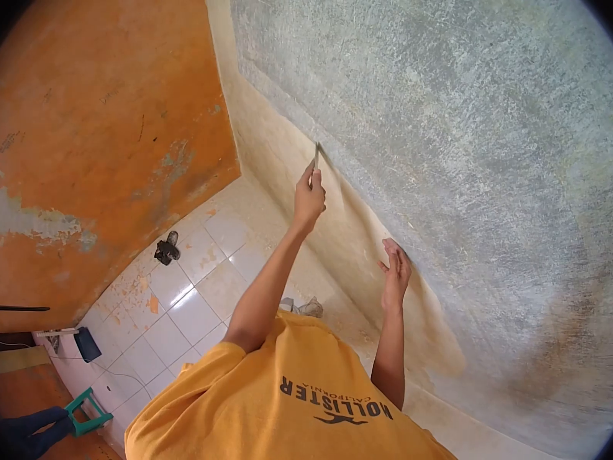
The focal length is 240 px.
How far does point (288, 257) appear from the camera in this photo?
1.468 ft

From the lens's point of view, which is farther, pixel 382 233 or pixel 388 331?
pixel 382 233

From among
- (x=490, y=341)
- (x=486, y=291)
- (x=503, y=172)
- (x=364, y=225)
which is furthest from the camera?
(x=364, y=225)

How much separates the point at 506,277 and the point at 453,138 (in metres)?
0.235

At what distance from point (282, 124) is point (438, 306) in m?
0.671

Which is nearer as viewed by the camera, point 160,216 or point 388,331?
point 388,331

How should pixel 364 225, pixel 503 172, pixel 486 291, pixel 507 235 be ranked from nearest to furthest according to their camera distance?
pixel 503 172, pixel 507 235, pixel 486 291, pixel 364 225

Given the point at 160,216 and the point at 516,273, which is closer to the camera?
the point at 516,273

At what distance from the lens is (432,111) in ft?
0.800

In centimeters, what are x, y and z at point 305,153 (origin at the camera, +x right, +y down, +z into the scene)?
(-0.4, -21.6, 64.5)

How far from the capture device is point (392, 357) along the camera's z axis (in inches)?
16.51

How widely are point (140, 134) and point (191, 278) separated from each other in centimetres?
105.1

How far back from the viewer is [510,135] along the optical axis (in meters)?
0.167

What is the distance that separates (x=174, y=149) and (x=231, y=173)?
578mm

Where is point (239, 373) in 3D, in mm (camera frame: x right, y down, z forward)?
(-91, 193, 266)

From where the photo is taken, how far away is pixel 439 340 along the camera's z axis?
2.104 ft

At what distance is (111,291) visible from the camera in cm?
136.0

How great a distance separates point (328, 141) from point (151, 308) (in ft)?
5.442

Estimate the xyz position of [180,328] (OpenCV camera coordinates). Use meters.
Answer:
(-0.884, 0.677, 1.374)

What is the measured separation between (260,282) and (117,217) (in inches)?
42.54

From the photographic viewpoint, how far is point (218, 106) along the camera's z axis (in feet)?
2.996

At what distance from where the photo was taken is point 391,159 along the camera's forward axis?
37.7cm

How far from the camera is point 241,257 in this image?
1538 mm
